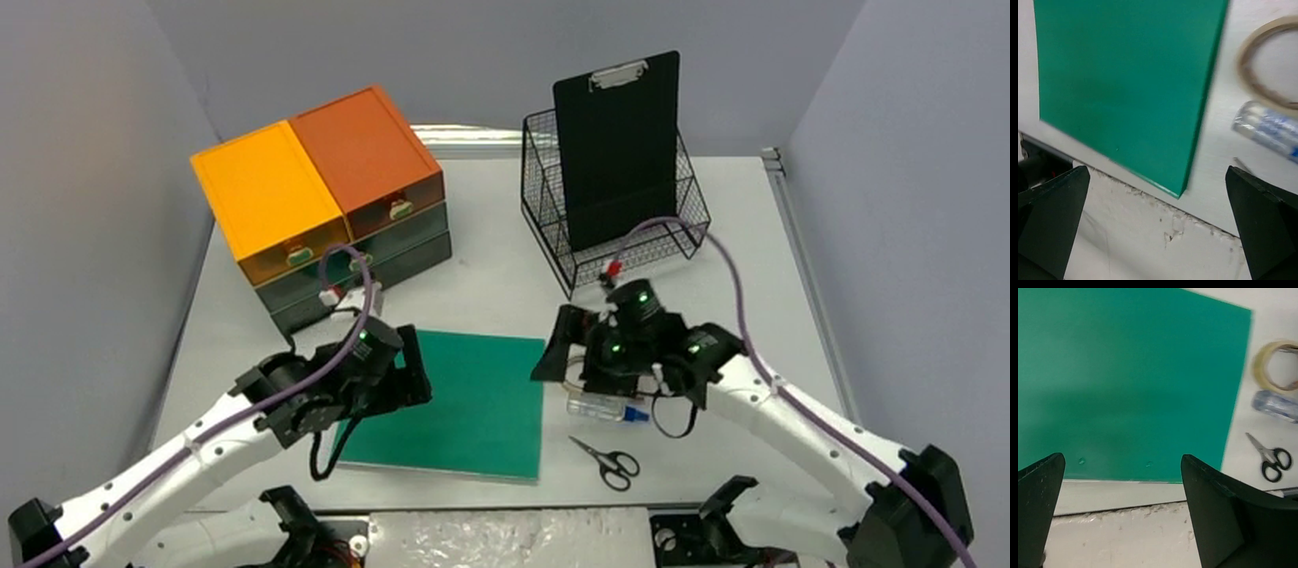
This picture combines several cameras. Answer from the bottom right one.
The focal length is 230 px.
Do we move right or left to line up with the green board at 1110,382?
left

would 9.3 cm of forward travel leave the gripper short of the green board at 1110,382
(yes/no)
Yes

